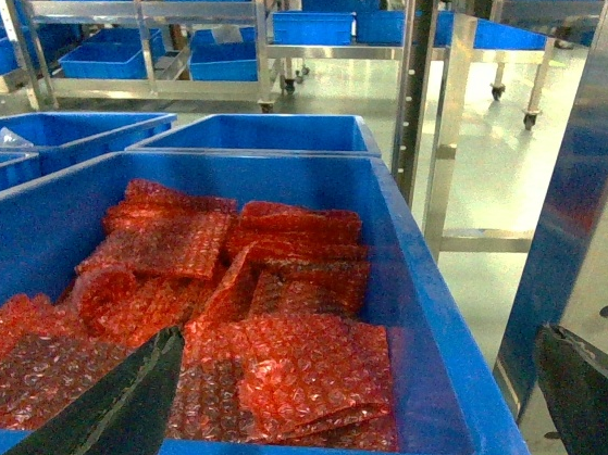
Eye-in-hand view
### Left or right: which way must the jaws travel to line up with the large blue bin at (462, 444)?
Right

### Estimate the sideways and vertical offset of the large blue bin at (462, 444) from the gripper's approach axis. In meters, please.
0.038 meters right, then 0.054 meters down

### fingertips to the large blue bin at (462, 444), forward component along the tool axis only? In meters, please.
0.013 meters

